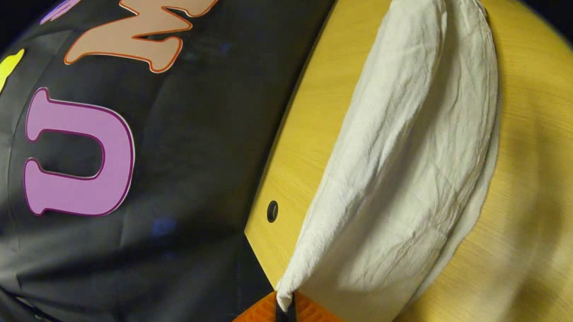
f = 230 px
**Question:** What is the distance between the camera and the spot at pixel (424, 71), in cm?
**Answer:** 9.8 cm

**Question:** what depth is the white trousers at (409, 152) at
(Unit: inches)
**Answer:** 4.9 in

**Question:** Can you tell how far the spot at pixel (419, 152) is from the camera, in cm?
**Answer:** 12.5 cm

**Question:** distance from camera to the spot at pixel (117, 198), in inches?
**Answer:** 16.1 in

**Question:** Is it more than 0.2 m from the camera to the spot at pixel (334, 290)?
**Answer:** No

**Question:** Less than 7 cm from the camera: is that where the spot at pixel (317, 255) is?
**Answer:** No

